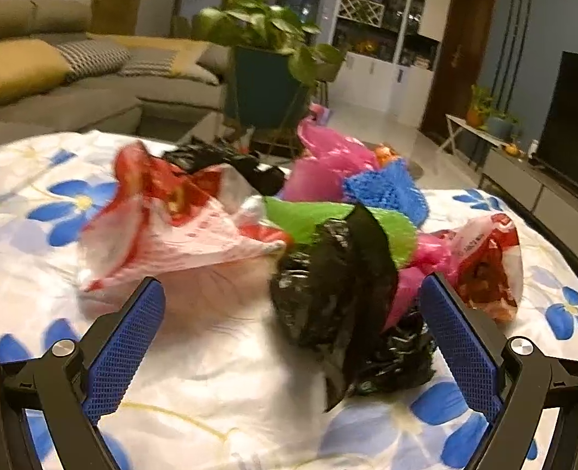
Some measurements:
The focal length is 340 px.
Q: Which is farther out, the flowered cloth at (241,414) or the point at (244,142)?
A: The point at (244,142), it's more distant.
Q: which one is more distant the black bag at (340,279) or the point at (111,344)
A: It's the black bag at (340,279).
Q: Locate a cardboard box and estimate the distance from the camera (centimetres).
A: I don't see the cardboard box anywhere in the frame.
